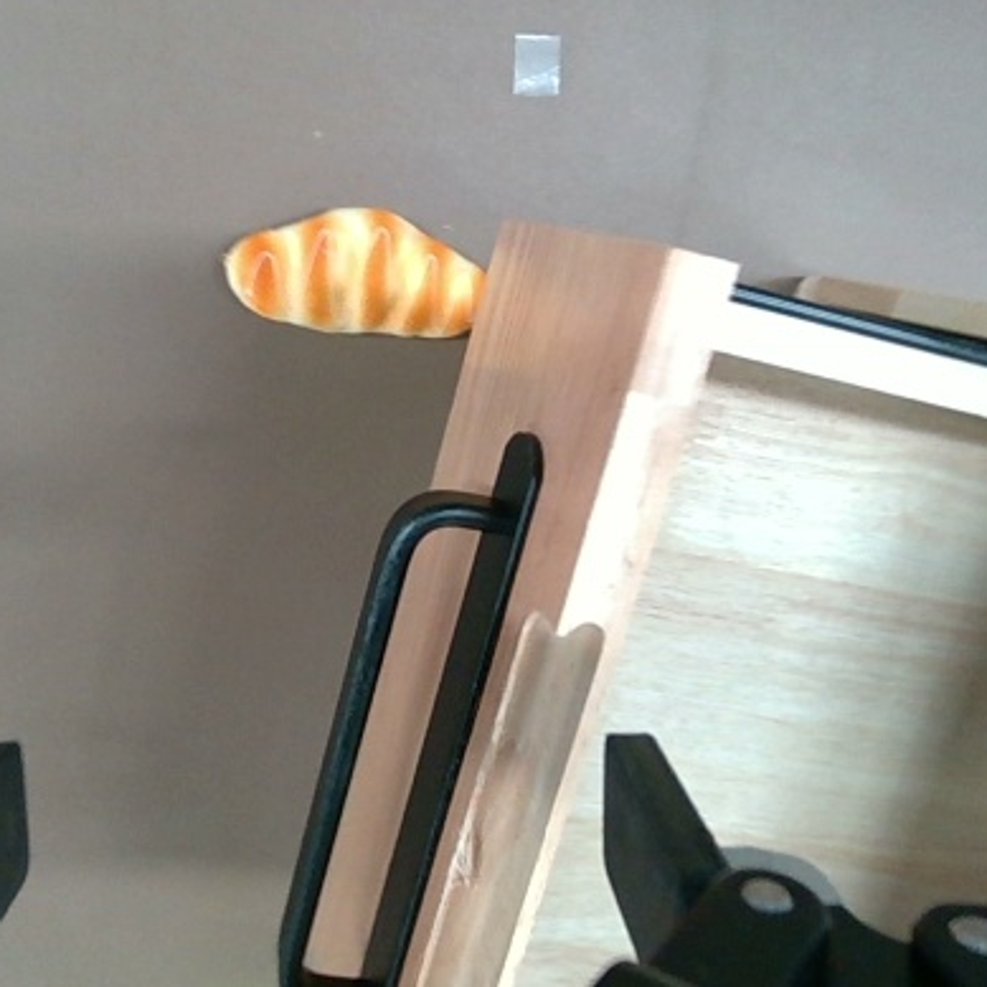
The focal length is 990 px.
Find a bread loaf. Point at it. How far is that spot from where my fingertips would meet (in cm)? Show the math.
Where the fingertips would meet: at (307, 708), depth: about 16.3 cm
Bread loaf: at (353, 272), depth: about 47.8 cm
Forward = object depth - fingertip depth = 47.8 - 16.3 = 31.5 cm
Right of the fingertips: about -0.1 cm
Down from the fingertips: about -11.0 cm
Straight-line distance = sqrt(forward^2 + right^2 + down^2) = sqrt(31.5^2 + (-0.1)^2 + (-11.0)^2) = 33.4 cm
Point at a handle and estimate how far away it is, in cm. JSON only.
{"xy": [351, 732], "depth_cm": 26.6}
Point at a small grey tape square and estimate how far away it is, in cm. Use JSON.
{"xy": [536, 67], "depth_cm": 50.7}
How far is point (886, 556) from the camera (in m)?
0.358
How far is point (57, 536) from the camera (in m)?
0.522
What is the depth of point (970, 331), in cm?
42.0
